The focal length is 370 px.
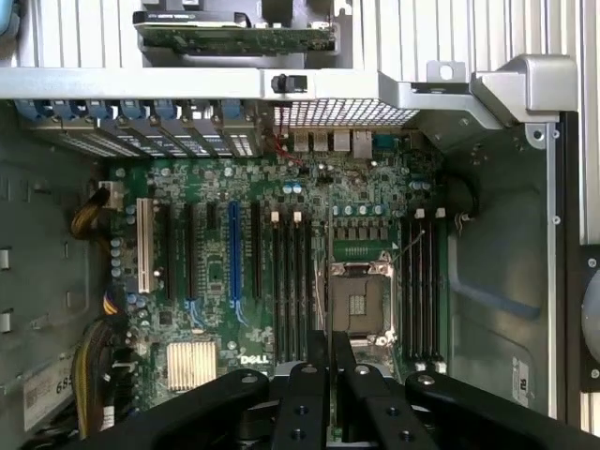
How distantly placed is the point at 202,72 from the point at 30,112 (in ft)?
0.375

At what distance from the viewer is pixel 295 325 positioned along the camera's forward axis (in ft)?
1.153

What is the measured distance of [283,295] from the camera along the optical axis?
35.2 cm

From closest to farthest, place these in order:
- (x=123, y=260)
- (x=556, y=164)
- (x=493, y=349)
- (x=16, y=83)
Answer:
1. (x=16, y=83)
2. (x=556, y=164)
3. (x=493, y=349)
4. (x=123, y=260)

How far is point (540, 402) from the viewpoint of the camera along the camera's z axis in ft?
0.749

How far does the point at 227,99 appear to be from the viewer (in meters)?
0.221

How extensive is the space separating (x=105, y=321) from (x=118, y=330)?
0.052ft

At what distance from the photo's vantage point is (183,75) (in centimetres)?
19.7

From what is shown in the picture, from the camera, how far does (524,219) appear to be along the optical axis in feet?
0.793

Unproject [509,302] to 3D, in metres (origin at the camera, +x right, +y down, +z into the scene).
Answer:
(0.152, 0.053, 0.265)

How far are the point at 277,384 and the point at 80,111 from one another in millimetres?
220

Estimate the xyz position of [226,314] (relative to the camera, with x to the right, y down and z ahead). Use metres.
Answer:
(-0.069, 0.081, 0.351)

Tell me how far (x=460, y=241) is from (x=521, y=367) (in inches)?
4.90

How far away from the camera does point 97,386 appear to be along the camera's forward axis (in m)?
0.271

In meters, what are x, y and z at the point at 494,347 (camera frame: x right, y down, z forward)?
(0.153, 0.092, 0.286)

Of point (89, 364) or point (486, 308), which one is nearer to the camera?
point (89, 364)

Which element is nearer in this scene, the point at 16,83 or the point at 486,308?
the point at 16,83

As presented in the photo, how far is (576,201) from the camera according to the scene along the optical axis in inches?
8.34

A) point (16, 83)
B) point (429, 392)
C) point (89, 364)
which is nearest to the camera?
point (429, 392)

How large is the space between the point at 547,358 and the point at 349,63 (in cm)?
30.3

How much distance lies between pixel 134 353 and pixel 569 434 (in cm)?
35.1

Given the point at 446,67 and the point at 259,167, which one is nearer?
the point at 446,67

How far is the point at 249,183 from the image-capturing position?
351 millimetres
